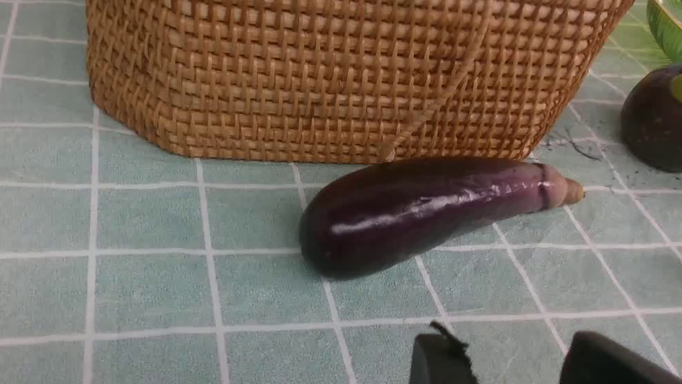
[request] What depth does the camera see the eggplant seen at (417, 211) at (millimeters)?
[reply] 259 mm
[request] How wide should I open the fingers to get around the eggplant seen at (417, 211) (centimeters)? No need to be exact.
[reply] 4 cm
